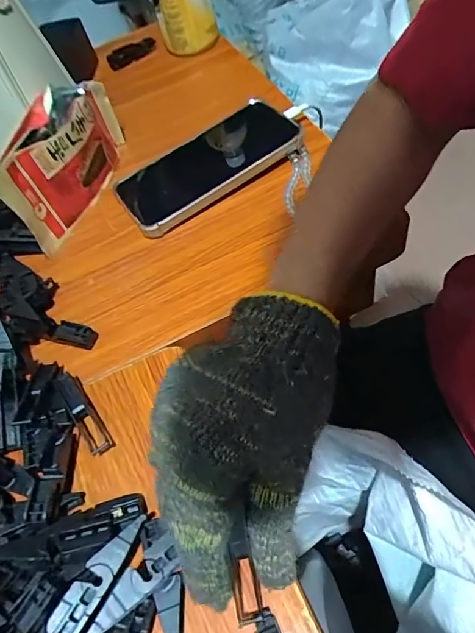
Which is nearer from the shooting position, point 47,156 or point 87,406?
point 87,406

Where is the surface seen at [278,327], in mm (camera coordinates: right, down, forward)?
(20, 6, 221)

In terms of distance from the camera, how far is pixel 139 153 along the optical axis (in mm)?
485

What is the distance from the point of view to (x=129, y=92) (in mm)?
560

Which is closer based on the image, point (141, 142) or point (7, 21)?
point (7, 21)

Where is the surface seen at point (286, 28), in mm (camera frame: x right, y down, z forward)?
(103, -584, 975)

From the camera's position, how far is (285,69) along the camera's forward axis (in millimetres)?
989

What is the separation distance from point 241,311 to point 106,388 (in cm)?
13.3

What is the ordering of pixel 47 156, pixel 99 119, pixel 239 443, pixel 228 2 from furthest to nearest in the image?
1. pixel 228 2
2. pixel 99 119
3. pixel 47 156
4. pixel 239 443

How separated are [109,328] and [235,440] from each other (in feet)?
0.650

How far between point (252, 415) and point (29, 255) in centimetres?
30.5

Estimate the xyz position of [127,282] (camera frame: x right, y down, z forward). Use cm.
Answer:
(-8.9, -2.7, 38.0)

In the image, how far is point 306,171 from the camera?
407 mm

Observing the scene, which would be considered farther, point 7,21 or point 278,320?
point 7,21

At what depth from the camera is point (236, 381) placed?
201mm

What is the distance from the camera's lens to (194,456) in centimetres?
18.4

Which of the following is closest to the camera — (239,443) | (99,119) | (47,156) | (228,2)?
(239,443)

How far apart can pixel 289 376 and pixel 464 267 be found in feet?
0.878

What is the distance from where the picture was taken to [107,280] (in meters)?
0.386

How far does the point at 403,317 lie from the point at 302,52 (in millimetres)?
736

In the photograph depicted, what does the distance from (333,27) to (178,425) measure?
36.61 inches

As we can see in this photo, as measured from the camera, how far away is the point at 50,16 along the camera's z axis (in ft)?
4.261

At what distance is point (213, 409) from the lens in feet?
0.638
